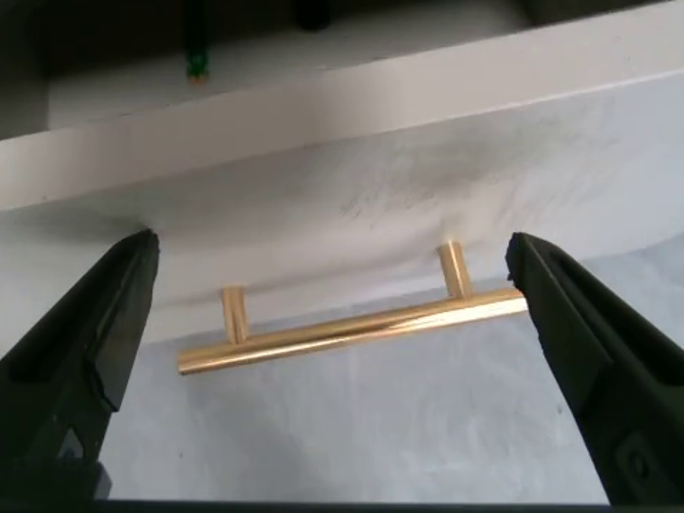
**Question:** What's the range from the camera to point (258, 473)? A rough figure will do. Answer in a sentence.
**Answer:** As far as I can tell, point (258, 473) is 60cm from the camera.

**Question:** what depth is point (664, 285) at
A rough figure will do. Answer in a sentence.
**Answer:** Relative to the camera, point (664, 285) sits at a depth of 61cm.

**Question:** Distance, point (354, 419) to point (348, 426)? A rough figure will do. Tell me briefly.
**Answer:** The distance separating point (354, 419) and point (348, 426) is roughly 1cm.

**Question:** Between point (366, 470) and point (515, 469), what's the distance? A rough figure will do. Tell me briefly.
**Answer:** The estimated distance from point (515, 469) to point (366, 470) is 18cm.

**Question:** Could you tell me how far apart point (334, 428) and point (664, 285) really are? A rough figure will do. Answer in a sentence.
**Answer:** The segment joining point (334, 428) and point (664, 285) has a length of 45cm.

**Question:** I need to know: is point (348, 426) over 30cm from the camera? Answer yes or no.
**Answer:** Yes.

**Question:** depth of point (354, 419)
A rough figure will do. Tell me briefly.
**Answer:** In camera coordinates, point (354, 419) has a depth of 60cm.

